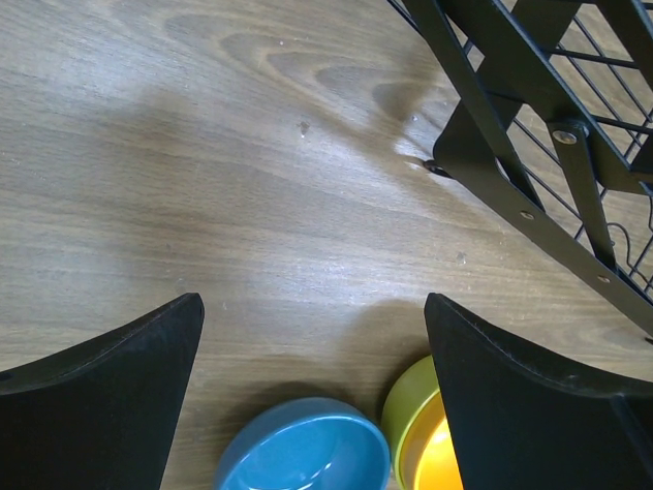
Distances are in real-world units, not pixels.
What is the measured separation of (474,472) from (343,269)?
0.168m

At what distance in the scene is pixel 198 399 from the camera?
0.248 metres

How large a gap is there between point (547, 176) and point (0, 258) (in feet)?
1.140

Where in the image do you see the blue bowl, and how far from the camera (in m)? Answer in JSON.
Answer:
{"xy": [306, 451], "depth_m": 0.285}

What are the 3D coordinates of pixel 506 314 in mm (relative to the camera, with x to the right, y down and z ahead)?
(150, 58, 333)

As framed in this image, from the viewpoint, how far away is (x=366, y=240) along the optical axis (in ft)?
0.857

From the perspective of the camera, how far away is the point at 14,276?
19.3cm

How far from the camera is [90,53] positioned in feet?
0.591

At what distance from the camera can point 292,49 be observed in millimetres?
212

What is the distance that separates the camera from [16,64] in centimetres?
17.2

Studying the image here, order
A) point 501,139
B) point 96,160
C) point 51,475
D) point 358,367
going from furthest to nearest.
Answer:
1. point 358,367
2. point 96,160
3. point 501,139
4. point 51,475

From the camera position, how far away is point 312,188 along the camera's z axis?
238 millimetres

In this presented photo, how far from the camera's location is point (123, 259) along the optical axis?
209 mm

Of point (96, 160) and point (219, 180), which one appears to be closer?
point (96, 160)

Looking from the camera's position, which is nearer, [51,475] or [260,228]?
[51,475]

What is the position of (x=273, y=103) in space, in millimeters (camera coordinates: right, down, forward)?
(-28, -75, 216)

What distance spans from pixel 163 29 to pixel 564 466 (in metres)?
0.217

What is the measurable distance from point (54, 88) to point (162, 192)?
0.063m
